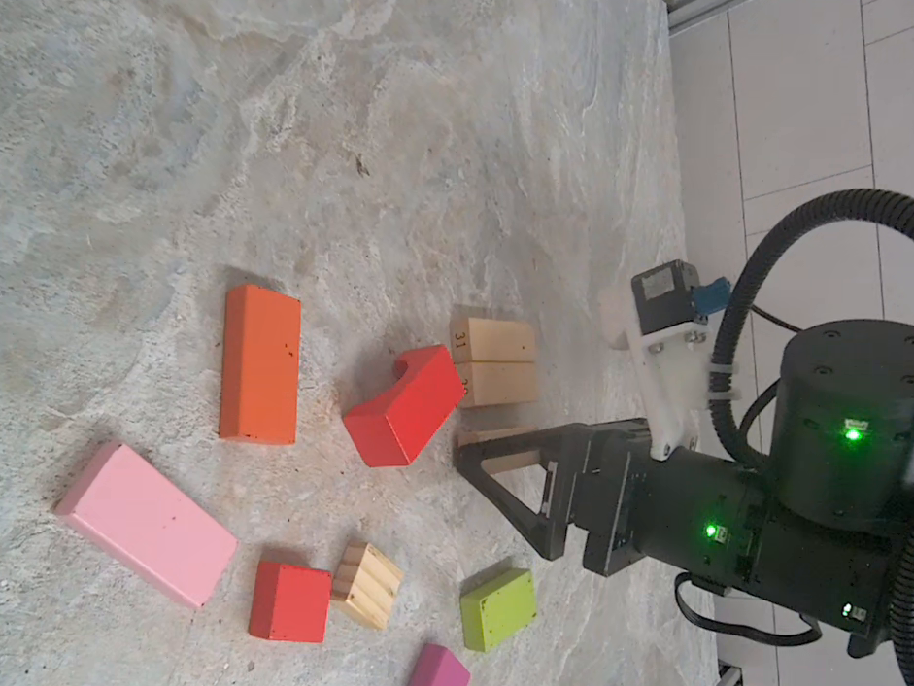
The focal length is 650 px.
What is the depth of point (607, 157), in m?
0.582
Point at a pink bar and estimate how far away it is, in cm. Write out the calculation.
Position in the image: (129, 510)
Edge pixels: (82, 472), (219, 577)
Size in the image = sqrt((219 - 82)**2 + (577 - 472)**2) = 173 px
Physical size ~ 6.2 cm
Depth = focal length * physical size / size in the image = 650 * 6.2 / 173 = 23.3 cm
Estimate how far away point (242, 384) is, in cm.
26.4
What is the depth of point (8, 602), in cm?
21.1
